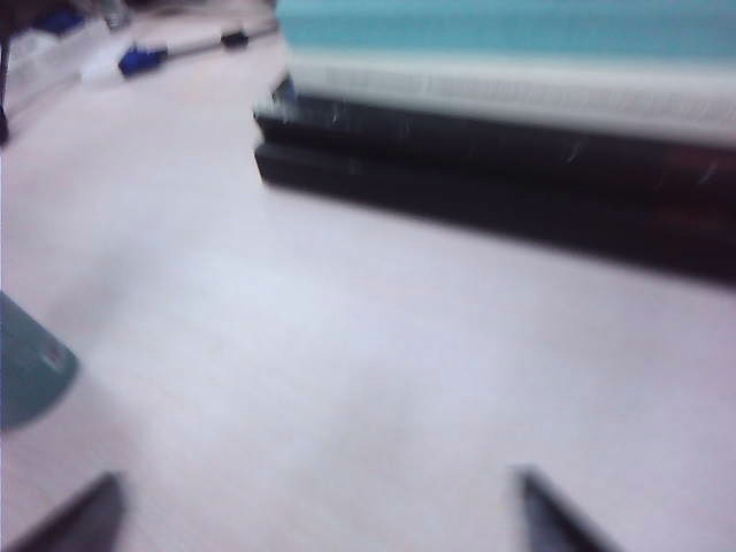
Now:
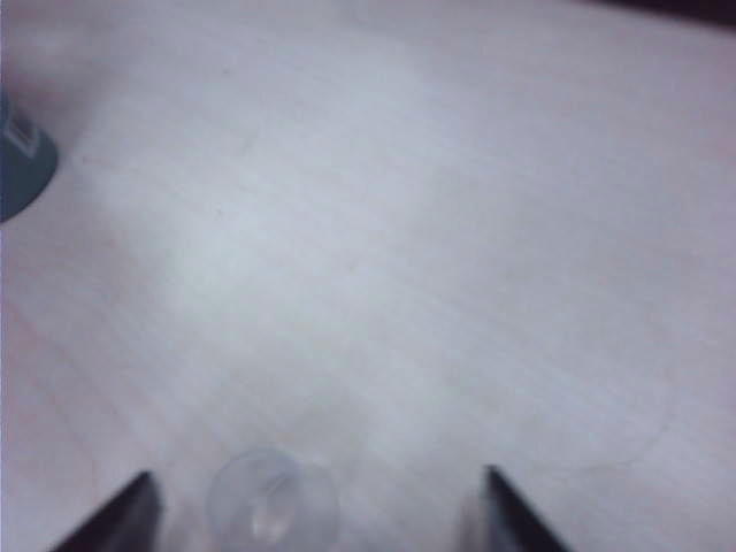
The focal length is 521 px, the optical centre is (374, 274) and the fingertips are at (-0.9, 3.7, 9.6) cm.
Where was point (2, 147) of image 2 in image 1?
[40, 370]
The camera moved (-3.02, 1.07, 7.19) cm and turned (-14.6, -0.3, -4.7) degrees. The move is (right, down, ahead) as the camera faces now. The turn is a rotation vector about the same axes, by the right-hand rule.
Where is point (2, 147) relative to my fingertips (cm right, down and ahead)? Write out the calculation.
Same point in image 1: (40, 370)
Lens distortion: small
Without the rotation = (40, 370) rotated by (14.6, 0.3, 4.7) degrees = (45, 209)
Parallax in y = 209 - 147 = 62 px
Pixels from centre = 209 - 274 = -65 px
Depth = (focal length * move down - pixels from centre * move ahead) / parallax = (521 * 1.07 - (-65) * 7.19) / 62 = (557.47 - (-467.35)) / 62 = 1024.82 / 62 = 16.5 cm
Right of the camera = (x - centre x) * depth / focal length = (2 - 374) * 16.5 / 521 = -11.8 cm
Down from the camera = (y - centre y) * depth / focal length = (147 - 274) * 16.5 / 521 = -4.0 cm
Offset = (right, down, depth) - fingertips = (-11.8, -4.0, 16.5) - (-0.9, 3.7, 9.6) = (-10.9, -7.7, 6.9) cm
Between the fingers? no
